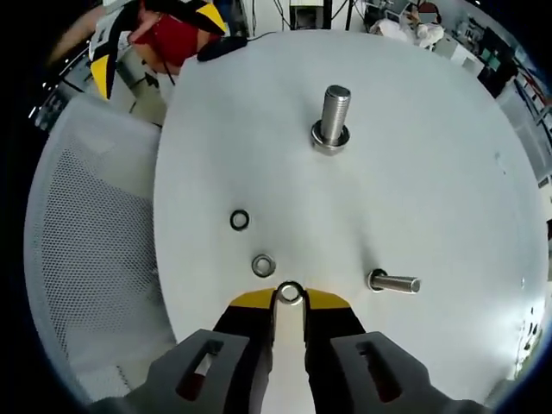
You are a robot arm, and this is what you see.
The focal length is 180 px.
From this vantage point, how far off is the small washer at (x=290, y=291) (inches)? 5.2
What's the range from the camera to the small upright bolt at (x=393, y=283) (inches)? 3.8
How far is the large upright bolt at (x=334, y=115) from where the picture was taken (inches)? 4.9
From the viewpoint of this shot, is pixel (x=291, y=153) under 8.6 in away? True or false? true
